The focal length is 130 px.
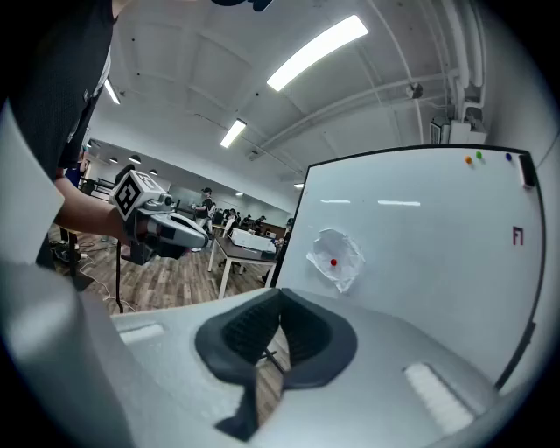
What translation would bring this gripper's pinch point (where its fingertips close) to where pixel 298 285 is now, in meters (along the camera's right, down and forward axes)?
(0.106, 0.296, 0.584)

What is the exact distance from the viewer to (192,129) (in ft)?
9.771

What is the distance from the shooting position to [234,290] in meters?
2.121

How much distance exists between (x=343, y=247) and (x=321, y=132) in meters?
3.119

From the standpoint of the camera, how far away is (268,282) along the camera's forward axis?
2343 millimetres

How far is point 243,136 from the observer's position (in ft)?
10.651

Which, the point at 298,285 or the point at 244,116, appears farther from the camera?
the point at 244,116

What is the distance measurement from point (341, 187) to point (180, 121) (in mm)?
4683

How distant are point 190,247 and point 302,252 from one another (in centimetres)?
62.2

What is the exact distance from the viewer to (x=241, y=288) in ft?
7.385

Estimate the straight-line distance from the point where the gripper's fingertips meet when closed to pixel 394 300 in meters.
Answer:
0.513

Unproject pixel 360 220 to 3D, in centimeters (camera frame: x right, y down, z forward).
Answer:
(34.7, -0.8, 53.1)

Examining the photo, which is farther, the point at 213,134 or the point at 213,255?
the point at 213,134

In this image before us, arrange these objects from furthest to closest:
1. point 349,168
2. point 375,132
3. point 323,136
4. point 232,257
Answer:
point 323,136
point 375,132
point 232,257
point 349,168

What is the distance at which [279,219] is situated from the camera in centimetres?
582.3

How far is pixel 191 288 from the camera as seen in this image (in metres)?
1.683

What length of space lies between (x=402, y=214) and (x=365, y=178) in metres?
0.246

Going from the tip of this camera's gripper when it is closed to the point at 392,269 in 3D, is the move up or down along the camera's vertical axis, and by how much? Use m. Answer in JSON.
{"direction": "down", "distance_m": 0.117}

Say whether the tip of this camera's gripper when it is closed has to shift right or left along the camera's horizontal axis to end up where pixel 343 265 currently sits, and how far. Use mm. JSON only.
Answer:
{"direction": "right", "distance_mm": 277}

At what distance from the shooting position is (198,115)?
2.517 metres

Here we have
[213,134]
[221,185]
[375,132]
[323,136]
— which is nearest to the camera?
[375,132]

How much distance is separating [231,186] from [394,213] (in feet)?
15.258

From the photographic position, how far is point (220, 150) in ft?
12.242

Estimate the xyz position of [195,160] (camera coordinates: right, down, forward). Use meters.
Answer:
(-2.608, -1.905, 3.412)

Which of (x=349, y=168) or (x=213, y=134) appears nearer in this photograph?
(x=349, y=168)

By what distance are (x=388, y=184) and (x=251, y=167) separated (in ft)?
15.539

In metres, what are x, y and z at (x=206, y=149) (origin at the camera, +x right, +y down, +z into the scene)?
(-2.316, -2.280, 3.461)
